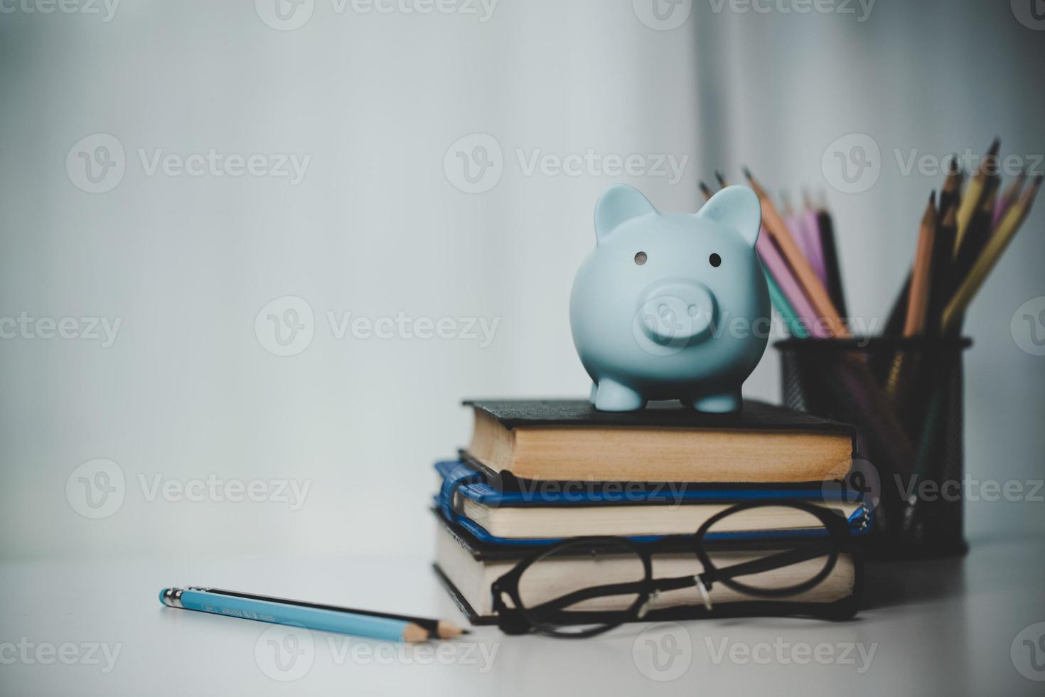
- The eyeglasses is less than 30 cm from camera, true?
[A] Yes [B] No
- [B]
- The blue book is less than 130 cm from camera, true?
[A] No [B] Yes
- [B]
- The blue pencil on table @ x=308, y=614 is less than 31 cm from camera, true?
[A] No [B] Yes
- [A]
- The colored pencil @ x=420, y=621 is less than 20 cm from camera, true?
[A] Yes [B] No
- [B]
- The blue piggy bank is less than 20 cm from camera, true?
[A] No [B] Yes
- [A]
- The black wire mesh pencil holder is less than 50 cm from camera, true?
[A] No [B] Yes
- [A]
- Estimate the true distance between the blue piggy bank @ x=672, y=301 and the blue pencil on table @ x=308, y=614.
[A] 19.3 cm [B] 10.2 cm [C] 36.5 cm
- [A]
